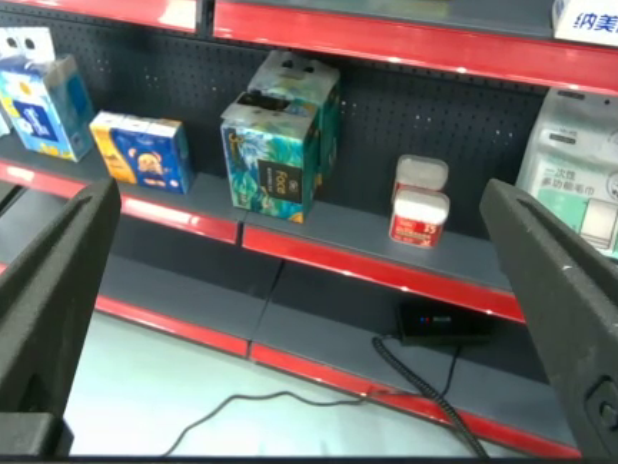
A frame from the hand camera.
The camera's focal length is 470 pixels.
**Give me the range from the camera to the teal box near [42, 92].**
31.6 inches

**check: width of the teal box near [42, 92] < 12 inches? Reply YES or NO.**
YES

